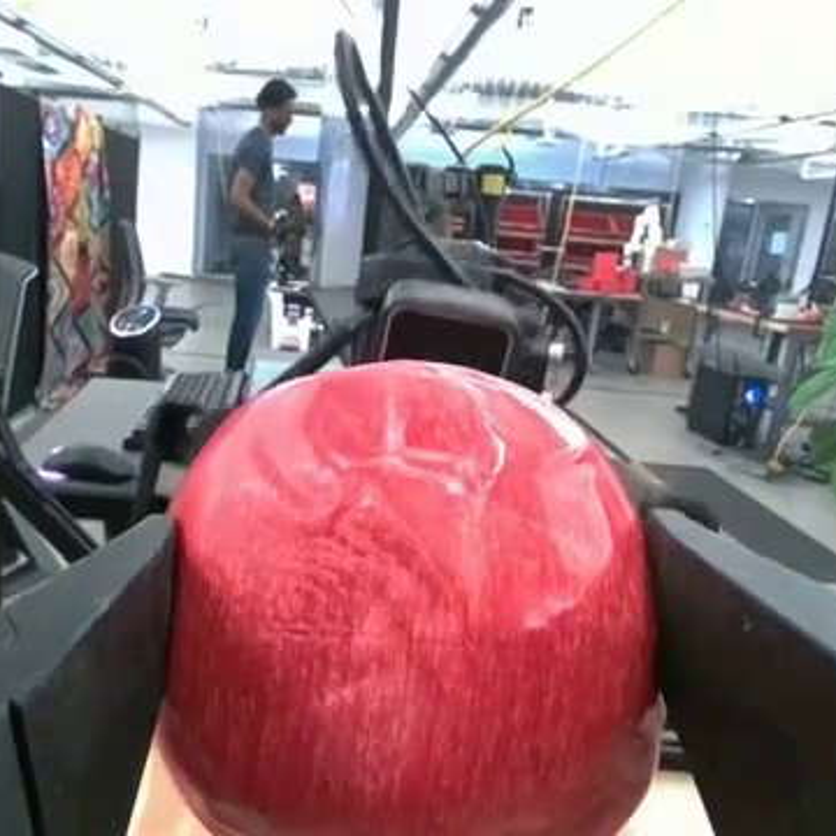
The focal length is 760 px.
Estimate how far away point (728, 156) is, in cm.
513.6
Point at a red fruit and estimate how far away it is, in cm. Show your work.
Position in the image: (414, 697)
Edges: (177, 599), (649, 599)
Size in pixels = 649 − 177 = 472 px
True size ≈ 5.9 cm
Depth = focal length × true size ÷ size in pixels = 760 × 5.9 ÷ 472 = 9.5 cm
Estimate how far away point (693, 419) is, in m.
4.908
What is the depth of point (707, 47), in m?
4.820
